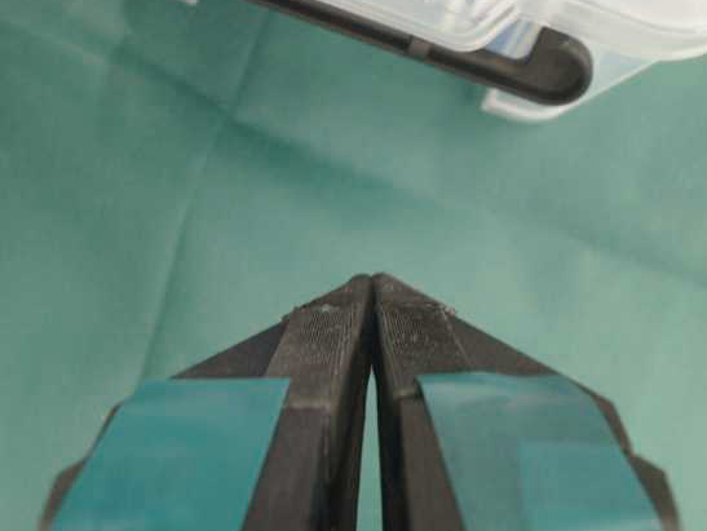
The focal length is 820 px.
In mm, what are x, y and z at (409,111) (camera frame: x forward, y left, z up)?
(325, -22, 61)

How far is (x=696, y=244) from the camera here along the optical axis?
327mm

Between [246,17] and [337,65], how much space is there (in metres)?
0.041

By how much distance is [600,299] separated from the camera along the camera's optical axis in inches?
12.94

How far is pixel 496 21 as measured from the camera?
17.5 cm

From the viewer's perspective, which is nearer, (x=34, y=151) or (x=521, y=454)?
(x=521, y=454)

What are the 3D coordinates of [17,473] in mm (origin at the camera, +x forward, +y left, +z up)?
(332, 136, -84)

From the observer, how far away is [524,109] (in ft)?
1.039

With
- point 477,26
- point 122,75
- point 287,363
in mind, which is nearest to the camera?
point 287,363

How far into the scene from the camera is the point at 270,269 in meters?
0.328

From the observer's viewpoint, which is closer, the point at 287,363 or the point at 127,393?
the point at 287,363

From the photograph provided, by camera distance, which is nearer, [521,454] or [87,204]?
[521,454]

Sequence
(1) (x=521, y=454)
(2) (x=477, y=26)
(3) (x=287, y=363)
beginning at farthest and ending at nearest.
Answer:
(2) (x=477, y=26), (3) (x=287, y=363), (1) (x=521, y=454)

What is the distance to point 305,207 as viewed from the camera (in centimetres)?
32.7

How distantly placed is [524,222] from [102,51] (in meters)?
0.180

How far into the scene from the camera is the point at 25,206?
326 mm

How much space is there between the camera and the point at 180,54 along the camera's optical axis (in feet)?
1.064

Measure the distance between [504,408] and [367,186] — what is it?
0.814 ft

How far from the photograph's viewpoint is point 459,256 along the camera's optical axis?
32.8 centimetres

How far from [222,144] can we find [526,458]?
26.8cm

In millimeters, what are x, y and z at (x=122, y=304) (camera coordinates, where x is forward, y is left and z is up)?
(329, 92, -15)

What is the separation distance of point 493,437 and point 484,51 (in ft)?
0.562

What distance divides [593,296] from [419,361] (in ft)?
0.800
